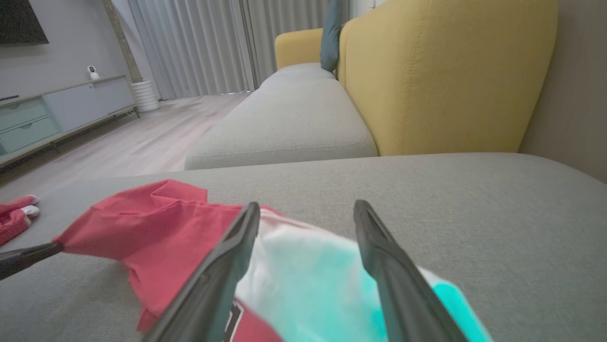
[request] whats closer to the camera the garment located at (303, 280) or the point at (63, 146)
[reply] The garment located at (303, 280) is the nearer one.
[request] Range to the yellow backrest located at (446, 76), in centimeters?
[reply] It's roughly 45.9 cm from the lens.
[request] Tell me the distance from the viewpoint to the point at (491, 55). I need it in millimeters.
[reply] Estimated at 431 mm.
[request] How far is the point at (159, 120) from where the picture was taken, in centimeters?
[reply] Approximately 256.9 cm.
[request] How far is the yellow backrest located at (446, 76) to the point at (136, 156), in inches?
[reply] That's roughly 76.5 in.
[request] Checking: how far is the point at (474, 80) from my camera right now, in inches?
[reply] About 17.9 in.
